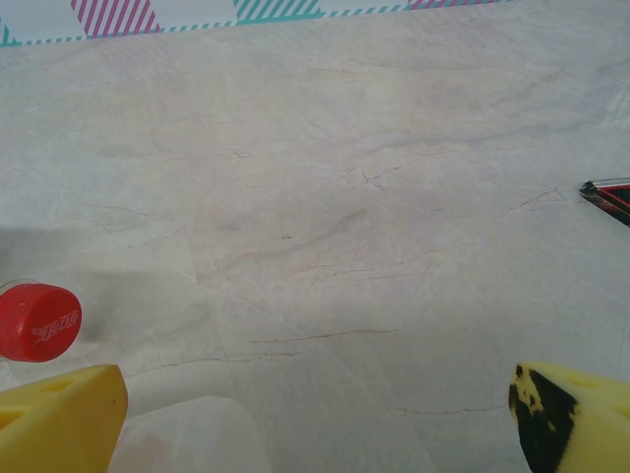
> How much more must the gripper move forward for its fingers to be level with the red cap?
4.8 centimetres
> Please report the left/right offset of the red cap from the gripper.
10.5 centimetres left
